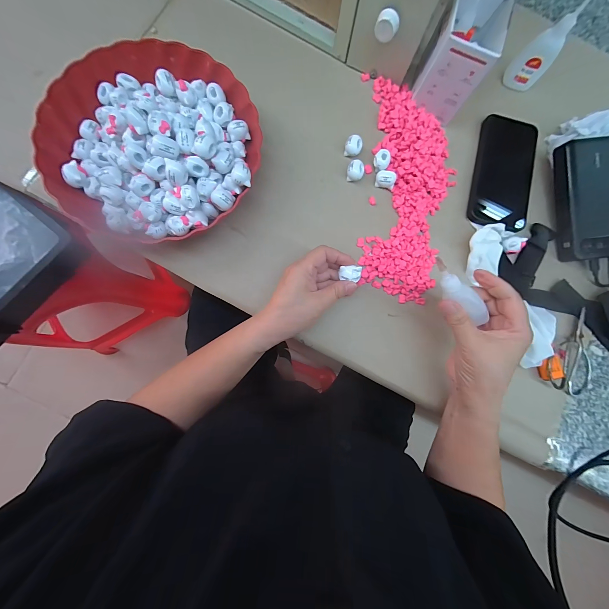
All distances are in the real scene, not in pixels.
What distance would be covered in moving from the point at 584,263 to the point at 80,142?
682mm

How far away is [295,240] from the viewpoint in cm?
33.7

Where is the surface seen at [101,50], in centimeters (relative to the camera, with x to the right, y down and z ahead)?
(-24.0, -30.0, 30.6)

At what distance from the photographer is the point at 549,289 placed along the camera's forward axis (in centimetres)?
35.8

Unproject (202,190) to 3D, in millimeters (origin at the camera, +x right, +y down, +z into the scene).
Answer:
(-116, -130, 294)

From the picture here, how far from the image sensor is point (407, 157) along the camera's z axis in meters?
0.349

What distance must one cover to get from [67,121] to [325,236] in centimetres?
34.0

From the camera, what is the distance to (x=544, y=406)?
34.1cm

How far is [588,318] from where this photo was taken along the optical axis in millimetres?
353

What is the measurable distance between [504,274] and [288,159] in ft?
1.091

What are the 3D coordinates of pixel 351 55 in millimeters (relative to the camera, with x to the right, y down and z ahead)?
(66, -350, 363)

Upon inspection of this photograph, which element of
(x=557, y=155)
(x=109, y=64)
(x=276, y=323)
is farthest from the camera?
(x=557, y=155)

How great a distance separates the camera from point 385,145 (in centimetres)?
35.9

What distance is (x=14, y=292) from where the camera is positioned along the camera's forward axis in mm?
491

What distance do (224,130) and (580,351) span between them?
546 mm

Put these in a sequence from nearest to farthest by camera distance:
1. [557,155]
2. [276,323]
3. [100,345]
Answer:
1. [276,323]
2. [557,155]
3. [100,345]

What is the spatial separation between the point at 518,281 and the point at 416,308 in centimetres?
13.8

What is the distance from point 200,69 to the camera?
323 millimetres

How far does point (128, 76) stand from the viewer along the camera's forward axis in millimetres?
323

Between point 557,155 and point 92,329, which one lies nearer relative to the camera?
point 557,155

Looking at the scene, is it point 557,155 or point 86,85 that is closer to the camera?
point 86,85

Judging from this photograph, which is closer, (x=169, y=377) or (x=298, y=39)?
(x=169, y=377)

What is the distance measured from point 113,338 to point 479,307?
46.43 inches
